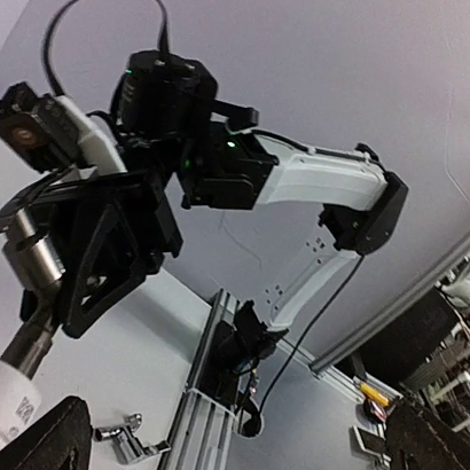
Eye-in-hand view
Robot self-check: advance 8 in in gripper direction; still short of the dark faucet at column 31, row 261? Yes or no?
No

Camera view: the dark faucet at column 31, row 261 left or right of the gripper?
My answer: left.

